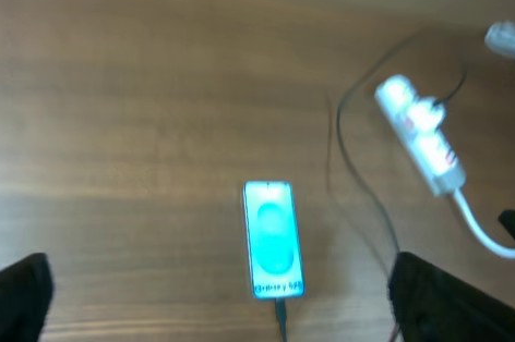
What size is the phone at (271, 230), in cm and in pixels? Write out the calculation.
Actual size ~ 14.8 cm
Endpoints: (266, 181), (278, 297)
Size in pixels = sqrt((278 - 266)**2 + (297 - 181)**2) = 117 px
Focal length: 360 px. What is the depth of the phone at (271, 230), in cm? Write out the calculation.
Distance = focal length * actual size / size in pixels = 360 * 14.8 / 117 = 45.5 cm
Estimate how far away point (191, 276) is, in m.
0.42
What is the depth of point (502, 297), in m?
0.53
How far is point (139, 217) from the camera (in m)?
0.43
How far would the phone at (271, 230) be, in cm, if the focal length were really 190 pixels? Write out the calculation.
Distance = focal length * actual size / size in pixels = 190 * 14.8 / 117 = 24.0 cm
